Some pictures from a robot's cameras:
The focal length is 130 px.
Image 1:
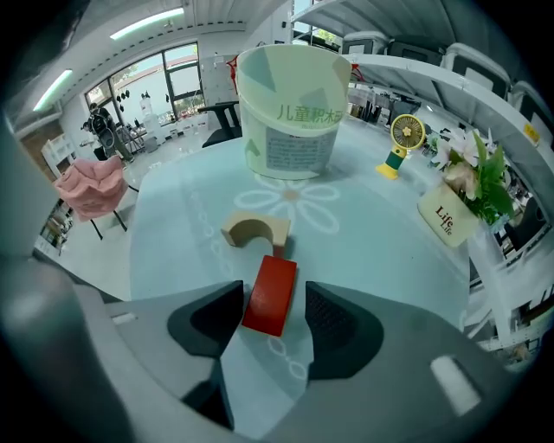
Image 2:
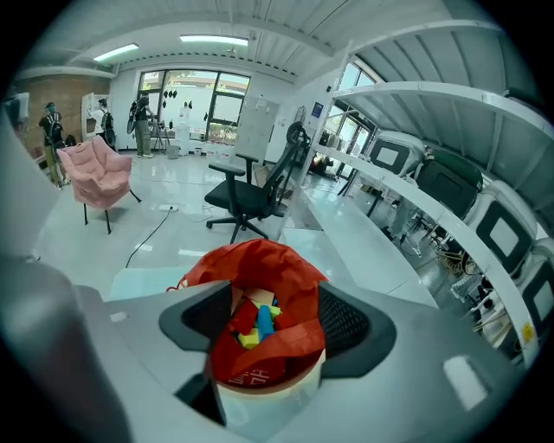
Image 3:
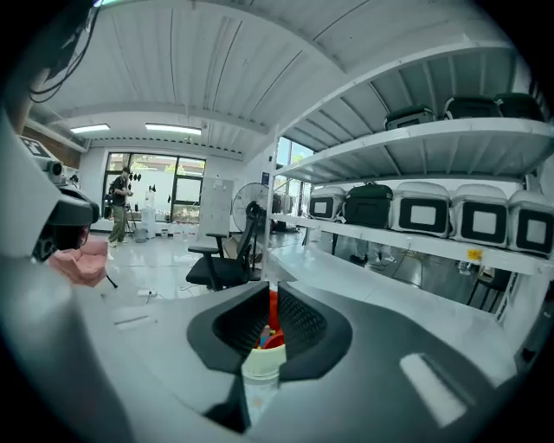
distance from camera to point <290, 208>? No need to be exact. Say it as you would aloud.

Four hundred ninety-eight centimetres.

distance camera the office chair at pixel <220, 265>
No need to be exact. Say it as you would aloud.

One hundred twenty centimetres.

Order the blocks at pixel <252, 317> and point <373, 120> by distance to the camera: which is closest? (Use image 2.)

The blocks at pixel <252, 317>.

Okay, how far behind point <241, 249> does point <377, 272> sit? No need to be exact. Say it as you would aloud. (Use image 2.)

Thirty-three centimetres.

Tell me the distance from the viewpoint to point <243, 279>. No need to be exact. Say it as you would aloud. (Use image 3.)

One hundred nine centimetres.

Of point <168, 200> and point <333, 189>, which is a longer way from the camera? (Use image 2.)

Point <333, 189>.

